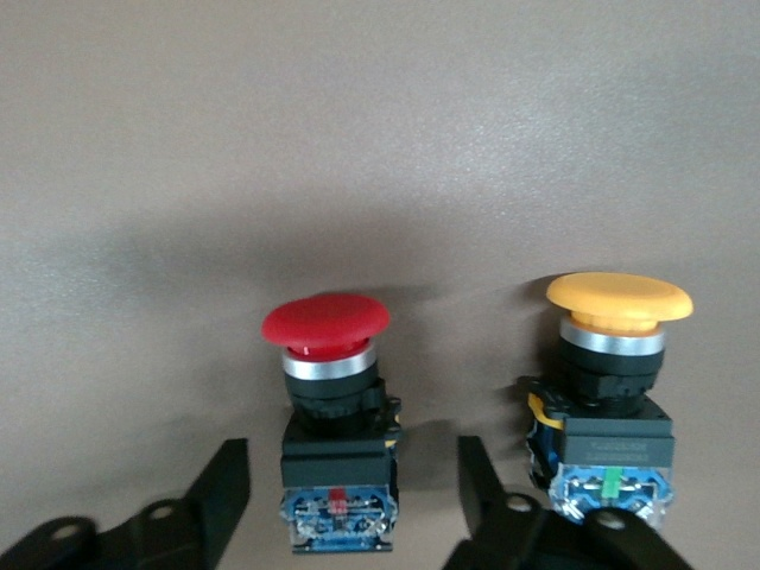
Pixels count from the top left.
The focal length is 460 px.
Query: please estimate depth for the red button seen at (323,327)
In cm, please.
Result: 13.6 centimetres
